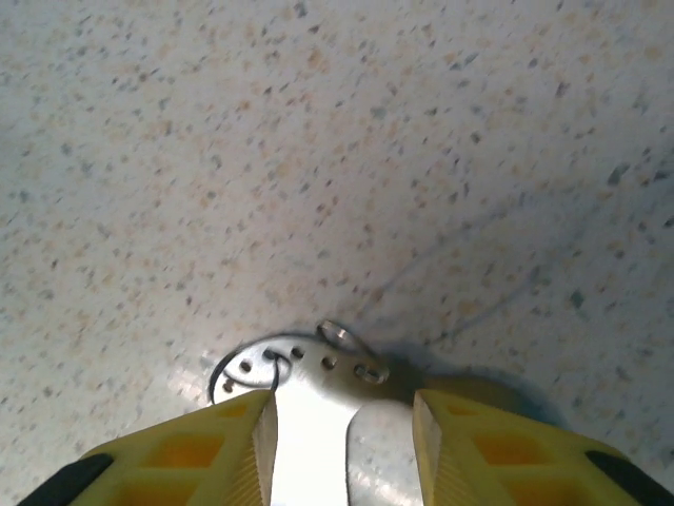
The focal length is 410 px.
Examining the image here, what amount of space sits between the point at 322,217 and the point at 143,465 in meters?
0.077

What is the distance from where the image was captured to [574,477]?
0.057 metres

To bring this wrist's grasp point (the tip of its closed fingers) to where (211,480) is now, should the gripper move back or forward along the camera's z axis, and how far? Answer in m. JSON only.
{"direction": "back", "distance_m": 0.035}

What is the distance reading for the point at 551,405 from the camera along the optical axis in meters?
0.105

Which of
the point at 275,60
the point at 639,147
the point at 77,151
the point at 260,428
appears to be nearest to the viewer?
the point at 260,428

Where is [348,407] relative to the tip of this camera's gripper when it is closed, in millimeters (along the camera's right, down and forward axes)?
(1, 9, 27)

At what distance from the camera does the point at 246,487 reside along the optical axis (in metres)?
0.068

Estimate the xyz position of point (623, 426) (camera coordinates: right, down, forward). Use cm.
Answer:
(7.0, 4.2, 10.0)

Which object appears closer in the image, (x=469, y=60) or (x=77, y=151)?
(x=469, y=60)

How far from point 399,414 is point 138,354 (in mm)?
91

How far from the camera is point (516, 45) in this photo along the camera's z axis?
4.14 inches

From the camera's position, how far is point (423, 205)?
0.370 feet

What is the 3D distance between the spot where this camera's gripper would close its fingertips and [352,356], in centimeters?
2.7

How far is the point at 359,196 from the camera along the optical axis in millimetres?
118

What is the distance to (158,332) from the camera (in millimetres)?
139

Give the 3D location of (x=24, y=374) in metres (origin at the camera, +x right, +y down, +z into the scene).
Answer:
(-0.121, 0.045, 0.157)

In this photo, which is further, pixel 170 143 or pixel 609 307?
pixel 170 143

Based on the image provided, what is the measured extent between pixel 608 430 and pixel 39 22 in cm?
22.5

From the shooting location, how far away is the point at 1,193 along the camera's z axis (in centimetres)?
15.8

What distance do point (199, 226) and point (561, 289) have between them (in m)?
0.107

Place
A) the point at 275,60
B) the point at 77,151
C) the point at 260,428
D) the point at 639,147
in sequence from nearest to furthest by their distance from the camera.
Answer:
the point at 260,428, the point at 639,147, the point at 275,60, the point at 77,151

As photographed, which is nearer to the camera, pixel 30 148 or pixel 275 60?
pixel 275 60

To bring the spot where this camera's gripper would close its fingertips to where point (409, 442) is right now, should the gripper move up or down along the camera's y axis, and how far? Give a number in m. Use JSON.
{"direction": "down", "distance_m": 0.017}

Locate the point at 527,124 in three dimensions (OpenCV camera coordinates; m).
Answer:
(0.048, -0.034, 0.105)

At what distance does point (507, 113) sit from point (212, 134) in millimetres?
88

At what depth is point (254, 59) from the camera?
0.126 metres
